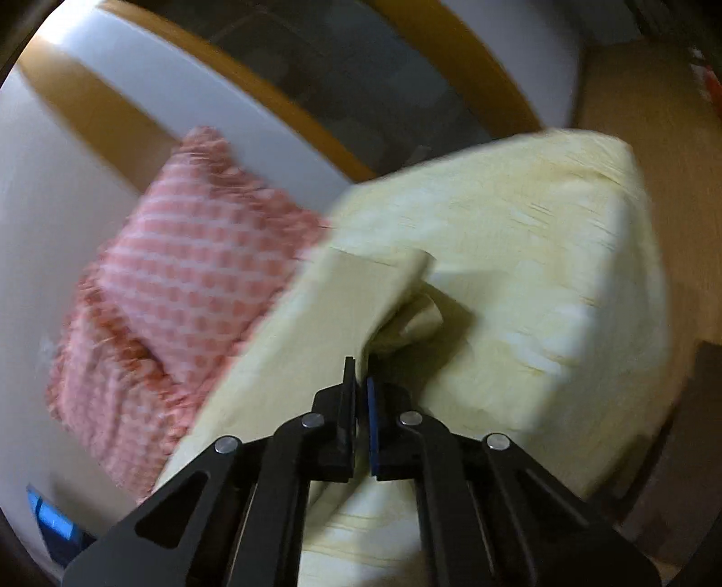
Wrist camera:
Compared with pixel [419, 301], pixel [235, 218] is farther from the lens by 31.1 cm.
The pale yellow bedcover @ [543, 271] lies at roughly 10.5 cm from the camera.
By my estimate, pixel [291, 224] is 51.5 cm from the camera.
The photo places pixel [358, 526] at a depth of 9.7 cm.
